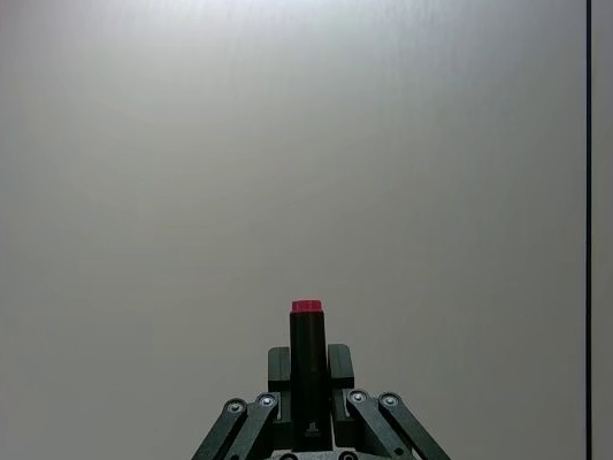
Out of the point at 565,415 and the point at 93,404, closest to the camera is the point at 565,415.
Going straight from the point at 293,435 to the point at 357,120 covers 41.3 cm.
The point at 551,345 lies at a distance from the point at 607,294 of about 6.2 cm.
The range from the camera to the point at 551,345 is 38.4 cm.
